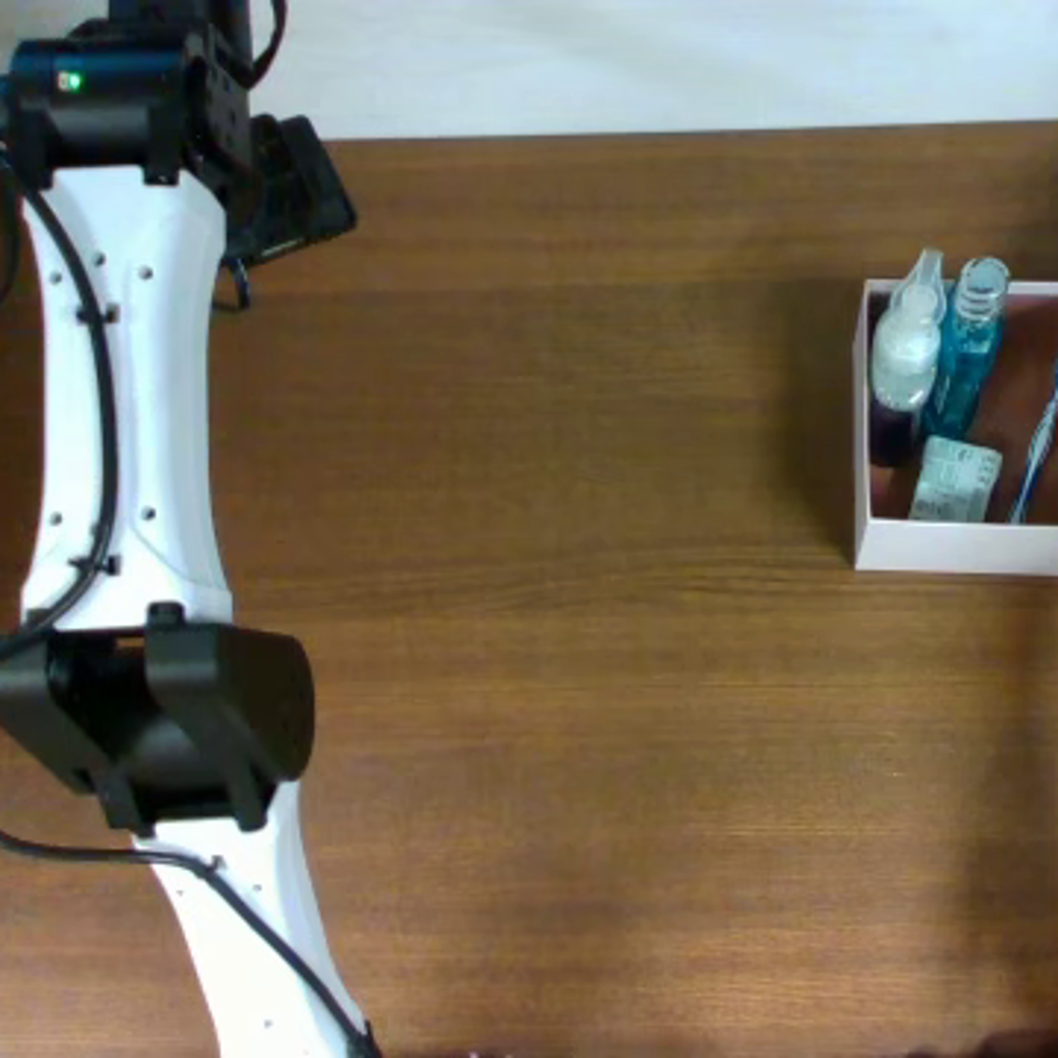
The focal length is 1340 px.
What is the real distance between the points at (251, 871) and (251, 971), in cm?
6.0
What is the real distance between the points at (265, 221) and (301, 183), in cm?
2.8
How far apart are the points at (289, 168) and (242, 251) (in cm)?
5.1
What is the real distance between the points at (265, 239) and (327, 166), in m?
0.060
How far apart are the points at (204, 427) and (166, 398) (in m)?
0.035
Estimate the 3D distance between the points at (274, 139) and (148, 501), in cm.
28.8
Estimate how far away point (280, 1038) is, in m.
0.634
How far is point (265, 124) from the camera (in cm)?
70.8
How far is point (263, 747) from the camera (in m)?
0.531
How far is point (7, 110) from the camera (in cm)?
52.9
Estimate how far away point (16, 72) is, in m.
0.520
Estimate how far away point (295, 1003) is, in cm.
62.7
